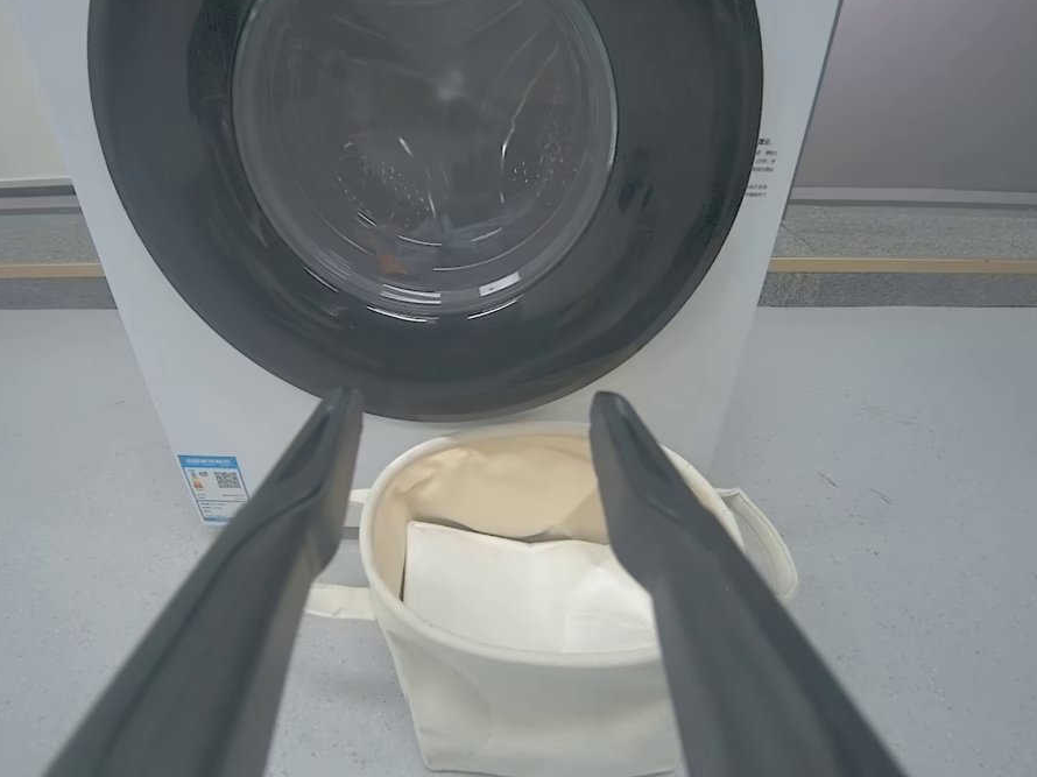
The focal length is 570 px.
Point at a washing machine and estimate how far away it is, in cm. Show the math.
Pixel: (432, 146)
Edges: (90, 230), (776, 230)
Span in pixels = 776 - 90 = 686 px
Physical span: about 58.8 cm
Distance = focal length * physical span / span in pixels = 570 * 58.8 / 686 = 48.9 cm
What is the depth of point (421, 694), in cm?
44.5
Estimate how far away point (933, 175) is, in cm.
129.8
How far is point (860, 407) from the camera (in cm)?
92.2
